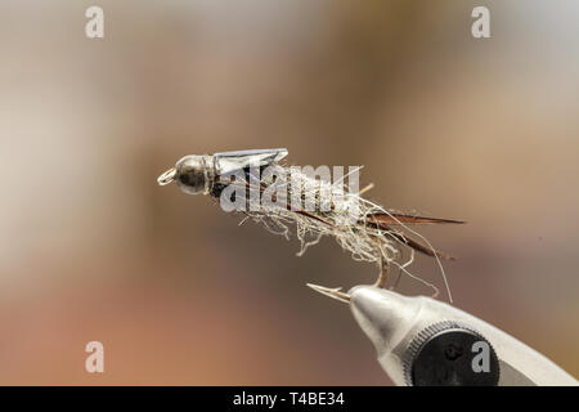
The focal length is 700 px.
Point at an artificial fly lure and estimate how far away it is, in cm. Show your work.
Pixel: (317, 210)
Endpoints: (178, 161), (450, 256)
Size in the image = √((450 - 178)² + (256 - 161)²) = 288 px
Physical size ≈ 1.9 cm
Distance = focal length × physical size / size in the image = 700 × 1.9 / 288 = 4.6 cm
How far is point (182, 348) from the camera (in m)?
0.053
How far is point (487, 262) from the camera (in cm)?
5.3
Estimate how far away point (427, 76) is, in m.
0.052
